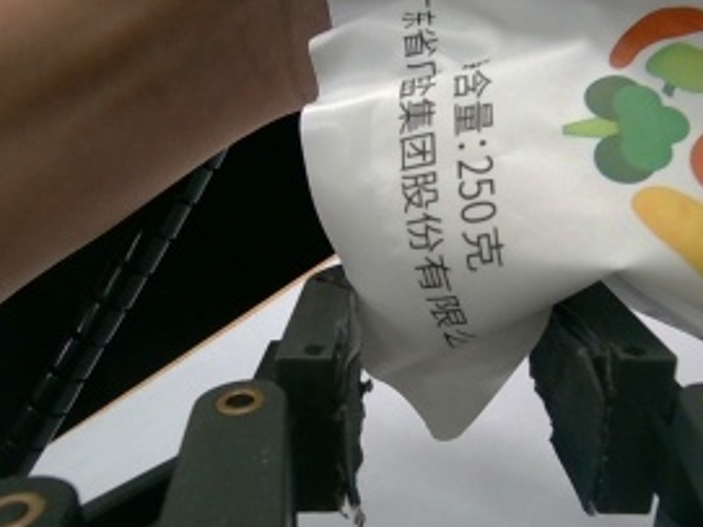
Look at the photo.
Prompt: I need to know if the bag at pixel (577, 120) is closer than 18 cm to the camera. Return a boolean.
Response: True

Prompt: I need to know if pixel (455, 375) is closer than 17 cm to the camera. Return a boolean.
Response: True

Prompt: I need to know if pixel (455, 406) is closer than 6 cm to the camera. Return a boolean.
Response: False

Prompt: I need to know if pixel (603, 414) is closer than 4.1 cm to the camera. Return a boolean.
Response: False

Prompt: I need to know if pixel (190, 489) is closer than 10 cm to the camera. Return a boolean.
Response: True

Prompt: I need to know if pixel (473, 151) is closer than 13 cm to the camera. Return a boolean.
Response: True

